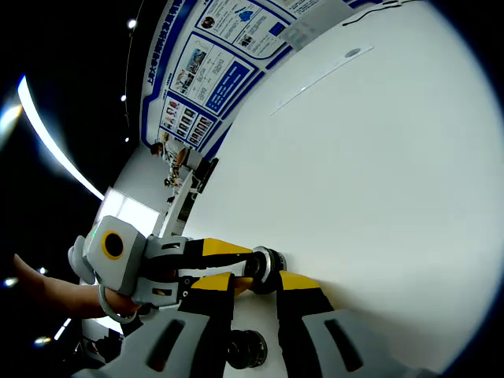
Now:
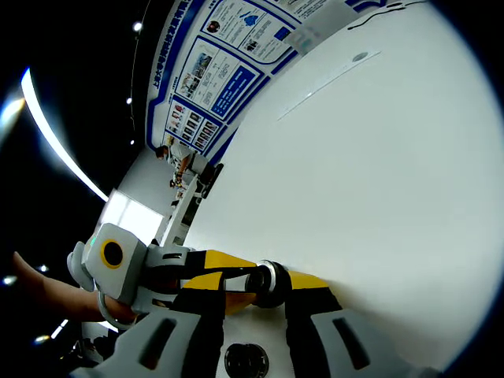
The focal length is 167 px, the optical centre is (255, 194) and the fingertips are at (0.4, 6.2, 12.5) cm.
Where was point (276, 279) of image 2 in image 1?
[271, 265]
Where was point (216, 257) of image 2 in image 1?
[214, 244]
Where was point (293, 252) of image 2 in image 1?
[290, 243]
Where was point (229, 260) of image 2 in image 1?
[226, 247]
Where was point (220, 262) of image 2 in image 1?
[218, 249]
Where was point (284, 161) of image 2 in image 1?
[278, 153]
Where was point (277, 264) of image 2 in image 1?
[272, 250]
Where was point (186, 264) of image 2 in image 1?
[184, 252]
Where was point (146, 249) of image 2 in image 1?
[145, 240]
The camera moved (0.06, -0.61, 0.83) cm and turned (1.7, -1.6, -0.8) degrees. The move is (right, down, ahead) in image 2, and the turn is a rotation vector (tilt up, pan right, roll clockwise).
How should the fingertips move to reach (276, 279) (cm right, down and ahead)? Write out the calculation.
In image 1: (271, 265)
Lens distortion: too large to triangulate
Depth by eye ≈ 10.9 cm
Right of the camera ≈ 1.5 cm
Down from the camera ≈ 6.2 cm
From the fingertips = (right, down, depth) - fingertips = (1.5, 6.2, 10.9) - (0.4, 6.2, 12.5) = (1.1, 0.0, -1.6) cm
Between the fingers? yes
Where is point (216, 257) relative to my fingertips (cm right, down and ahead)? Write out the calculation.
In image 1: (214, 244)
Lens distortion: small
Corrected for the turn = (214, 244) rotated by (-1.7, 1.6, 0.8) degrees = (218, 249)
Parallax in y = 249 - 257 = -8 px, too small to triangulate
Depth by eye ≈ 13.7 cm
Right of the camera ≈ -3.4 cm
Down from the camera ≈ 5.5 cm
From the fingertips = (right, down, depth) - fingertips = (-3.4, 5.5, 13.7) - (0.4, 6.2, 12.5) = (-3.8, -0.7, 1.2) cm
Between the fingers? maybe
